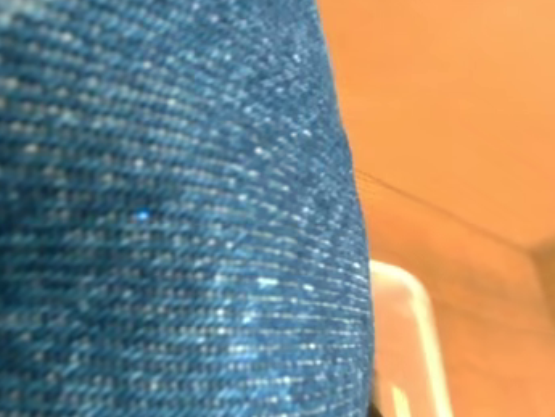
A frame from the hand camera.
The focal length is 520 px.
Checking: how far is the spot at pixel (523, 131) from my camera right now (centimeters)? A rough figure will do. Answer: 74cm
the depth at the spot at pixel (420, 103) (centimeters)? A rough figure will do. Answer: 67cm
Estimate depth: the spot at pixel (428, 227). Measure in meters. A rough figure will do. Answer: 0.85m
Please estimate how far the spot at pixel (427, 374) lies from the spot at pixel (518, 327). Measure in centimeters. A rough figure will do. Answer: 54cm
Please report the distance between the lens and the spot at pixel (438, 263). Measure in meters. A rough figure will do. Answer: 0.83m
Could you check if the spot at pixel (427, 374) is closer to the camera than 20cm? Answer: no
